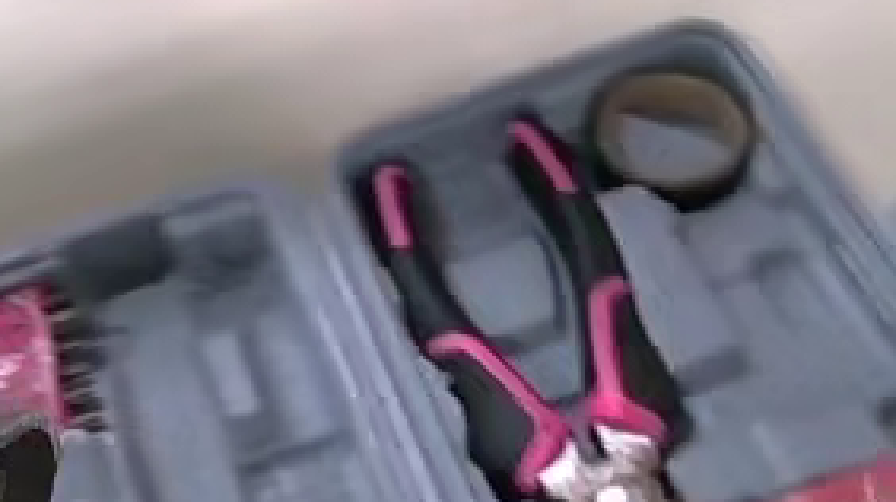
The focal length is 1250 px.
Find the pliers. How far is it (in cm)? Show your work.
Position in the image: (592, 459)
Edges: (473, 461), (672, 376)
Apparent size = sqrt((672 - 473)**2 + (461 - 376)**2) = 216 px
Real size ~ 5.0 cm
Depth = focal length * real size / apparent size = 1250 * 5.0 / 216 = 28.9 cm
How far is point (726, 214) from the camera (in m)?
0.316
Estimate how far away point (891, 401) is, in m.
0.280
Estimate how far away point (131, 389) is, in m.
0.314
